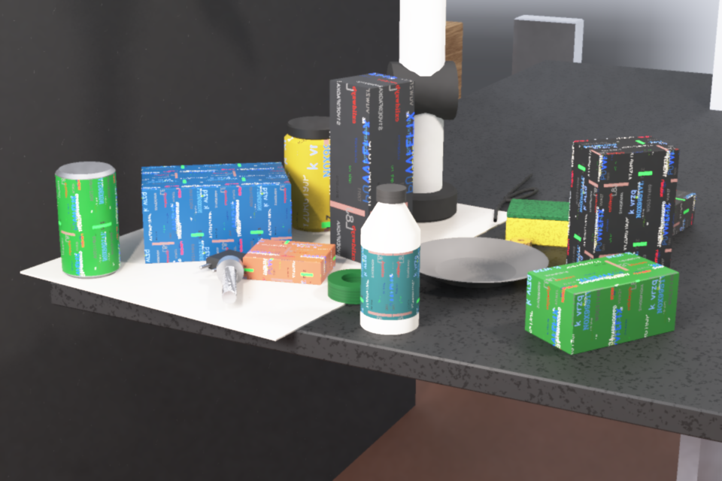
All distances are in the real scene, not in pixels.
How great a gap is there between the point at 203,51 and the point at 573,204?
3.193 feet

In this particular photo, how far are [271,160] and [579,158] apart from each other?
114.3cm

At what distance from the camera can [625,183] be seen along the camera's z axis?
1.359 m

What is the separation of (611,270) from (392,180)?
1.006 ft

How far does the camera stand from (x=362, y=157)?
1452 mm

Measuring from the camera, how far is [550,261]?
1.512m

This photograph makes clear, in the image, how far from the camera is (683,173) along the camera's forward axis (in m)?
1.911

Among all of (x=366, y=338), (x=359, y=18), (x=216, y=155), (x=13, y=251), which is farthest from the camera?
(x=359, y=18)

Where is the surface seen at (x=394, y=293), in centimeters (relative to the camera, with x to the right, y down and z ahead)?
(3.3, 5.3, 127.3)

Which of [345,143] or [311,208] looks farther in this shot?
[311,208]

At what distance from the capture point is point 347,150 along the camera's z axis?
1.470 metres

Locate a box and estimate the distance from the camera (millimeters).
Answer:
(367, 151), 1444 millimeters

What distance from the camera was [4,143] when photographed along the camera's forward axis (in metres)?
1.783

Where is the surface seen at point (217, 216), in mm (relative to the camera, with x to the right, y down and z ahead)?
(-167, -28, 1485)

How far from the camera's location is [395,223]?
1260 mm

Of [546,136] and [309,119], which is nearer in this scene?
[309,119]

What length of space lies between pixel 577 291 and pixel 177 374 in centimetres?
118.6

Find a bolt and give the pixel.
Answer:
(229, 276)

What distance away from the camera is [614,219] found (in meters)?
1.368
